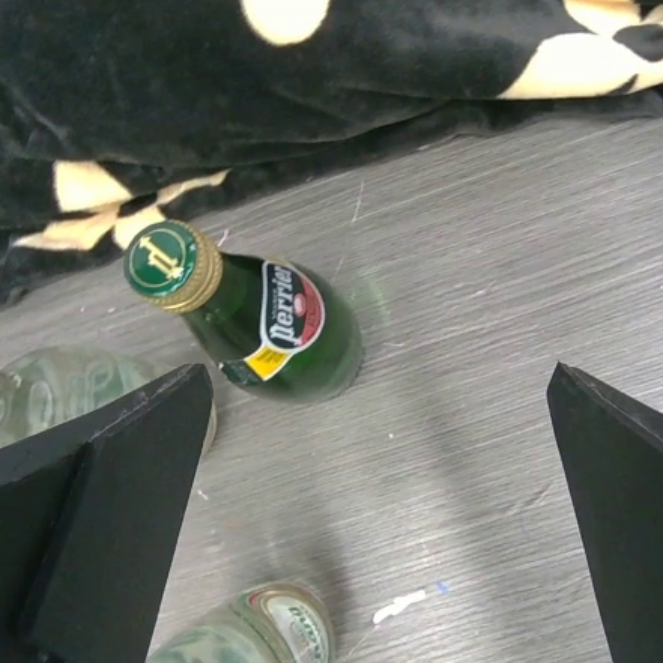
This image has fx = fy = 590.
- Quick one: lateral offset from the jaws to the green bottle at x=271, y=326?
- 4.3 cm left.
- How far forward must the end effector still travel before its fingertips come level with the green bottle at x=271, y=326?
- Approximately 6.1 cm.
